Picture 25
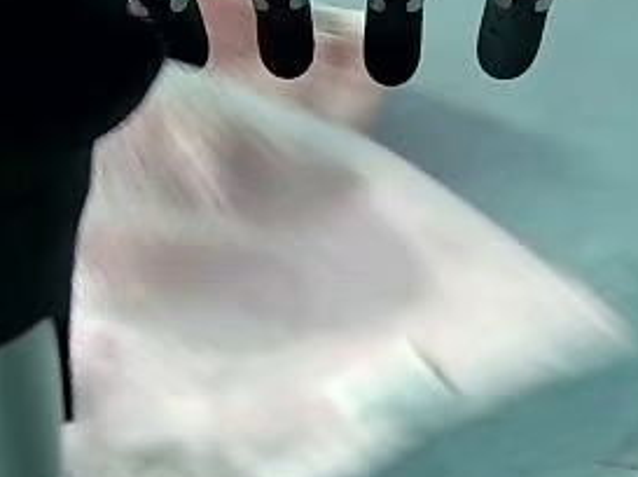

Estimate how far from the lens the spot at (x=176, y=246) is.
180 mm or so.

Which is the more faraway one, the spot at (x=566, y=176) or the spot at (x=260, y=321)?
The spot at (x=566, y=176) is further away.

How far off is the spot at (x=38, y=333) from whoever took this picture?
Approximately 74 mm.

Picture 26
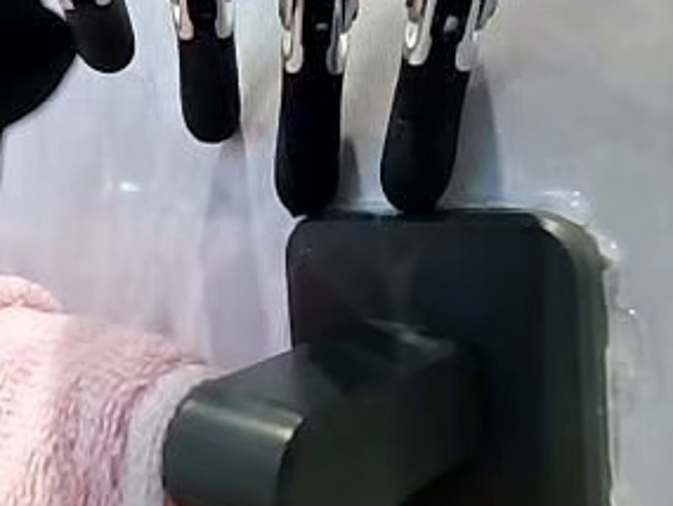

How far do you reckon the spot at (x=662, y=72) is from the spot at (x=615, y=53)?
Approximately 9 mm.

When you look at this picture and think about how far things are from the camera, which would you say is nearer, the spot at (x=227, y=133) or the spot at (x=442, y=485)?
The spot at (x=442, y=485) is nearer the lens.

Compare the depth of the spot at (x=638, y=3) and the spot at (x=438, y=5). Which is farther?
The spot at (x=638, y=3) is more distant.

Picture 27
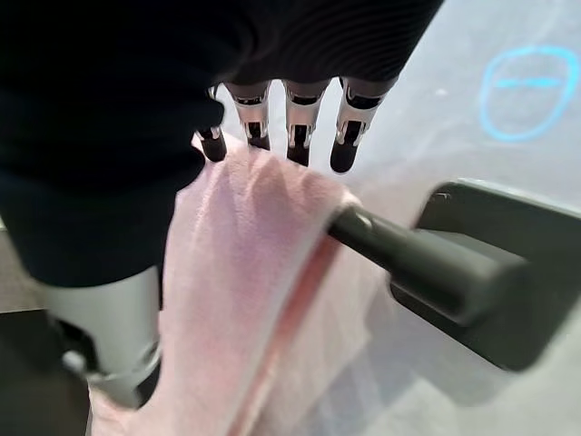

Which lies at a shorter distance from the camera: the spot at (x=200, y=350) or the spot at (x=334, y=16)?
The spot at (x=334, y=16) is closer.

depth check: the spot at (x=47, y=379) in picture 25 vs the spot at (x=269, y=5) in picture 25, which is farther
The spot at (x=269, y=5) in picture 25 is further.

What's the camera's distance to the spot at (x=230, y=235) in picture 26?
Somewhere near 206 mm.

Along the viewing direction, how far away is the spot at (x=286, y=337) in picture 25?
Depth: 208 mm.

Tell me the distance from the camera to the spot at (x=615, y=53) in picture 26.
149 mm.

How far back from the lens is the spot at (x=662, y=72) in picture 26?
It's roughly 144 mm from the lens.

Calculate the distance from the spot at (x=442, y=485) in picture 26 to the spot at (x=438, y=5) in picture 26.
~98 mm

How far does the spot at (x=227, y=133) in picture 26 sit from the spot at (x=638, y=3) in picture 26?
Around 100 mm, point to point.

